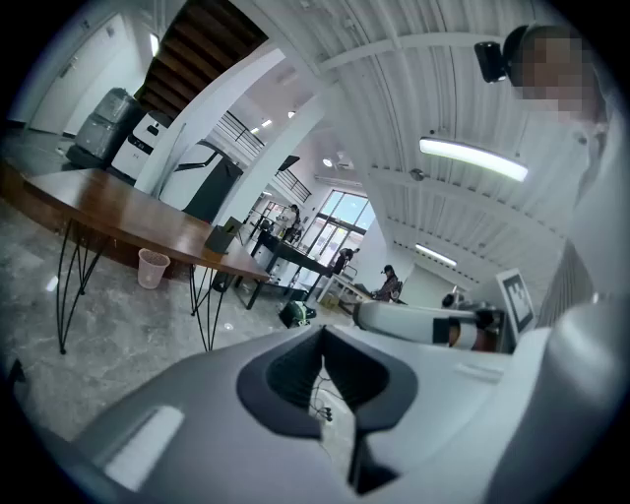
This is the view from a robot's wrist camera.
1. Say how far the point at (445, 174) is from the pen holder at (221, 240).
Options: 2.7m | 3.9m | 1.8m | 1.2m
2.7m
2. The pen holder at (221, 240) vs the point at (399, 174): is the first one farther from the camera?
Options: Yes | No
No
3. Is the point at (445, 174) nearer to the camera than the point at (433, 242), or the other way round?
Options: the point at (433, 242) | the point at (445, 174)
the point at (445, 174)
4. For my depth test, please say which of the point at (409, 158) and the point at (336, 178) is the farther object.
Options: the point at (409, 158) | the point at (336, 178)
the point at (336, 178)
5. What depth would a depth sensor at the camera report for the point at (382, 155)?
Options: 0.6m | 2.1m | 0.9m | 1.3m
2.1m
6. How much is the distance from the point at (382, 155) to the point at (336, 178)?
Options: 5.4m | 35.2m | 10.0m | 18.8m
5.4m
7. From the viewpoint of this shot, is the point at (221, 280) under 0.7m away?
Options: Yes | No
No
